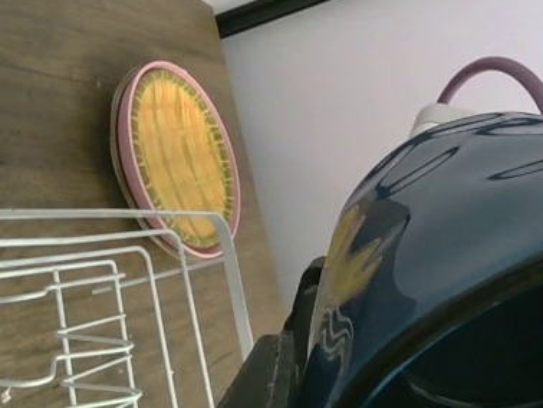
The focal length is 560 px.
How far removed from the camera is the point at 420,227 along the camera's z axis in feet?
0.249

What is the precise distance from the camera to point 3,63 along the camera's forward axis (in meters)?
0.420

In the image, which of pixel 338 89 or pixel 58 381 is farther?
pixel 338 89

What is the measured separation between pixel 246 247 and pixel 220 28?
35.0cm

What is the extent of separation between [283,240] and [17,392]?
0.506 meters

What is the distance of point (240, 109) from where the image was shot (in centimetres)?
86.2

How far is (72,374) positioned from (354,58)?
0.575m

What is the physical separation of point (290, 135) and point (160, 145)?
0.320 meters

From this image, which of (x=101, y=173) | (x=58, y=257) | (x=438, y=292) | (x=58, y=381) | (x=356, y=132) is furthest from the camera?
(x=356, y=132)

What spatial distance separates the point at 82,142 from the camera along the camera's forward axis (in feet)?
1.582

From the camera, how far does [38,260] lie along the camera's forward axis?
1.167 feet

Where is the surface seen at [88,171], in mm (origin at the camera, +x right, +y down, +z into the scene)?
(-152, -28, 481)

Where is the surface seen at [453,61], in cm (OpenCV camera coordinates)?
(25.2, -19.8, 75.0)

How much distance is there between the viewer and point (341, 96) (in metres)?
0.808

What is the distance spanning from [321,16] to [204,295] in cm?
45.1

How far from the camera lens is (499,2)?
725 millimetres

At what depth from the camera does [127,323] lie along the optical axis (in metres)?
0.483

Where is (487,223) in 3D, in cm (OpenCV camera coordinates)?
(2.6, 0.2, 6.6)

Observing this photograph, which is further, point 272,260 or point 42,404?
point 272,260

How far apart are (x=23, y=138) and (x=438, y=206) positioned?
40.2 cm

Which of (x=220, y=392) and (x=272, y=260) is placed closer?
(x=220, y=392)

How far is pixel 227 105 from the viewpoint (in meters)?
0.778

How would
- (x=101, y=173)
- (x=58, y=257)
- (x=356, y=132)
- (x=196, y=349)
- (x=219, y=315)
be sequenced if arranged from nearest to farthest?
(x=58, y=257) → (x=101, y=173) → (x=196, y=349) → (x=219, y=315) → (x=356, y=132)
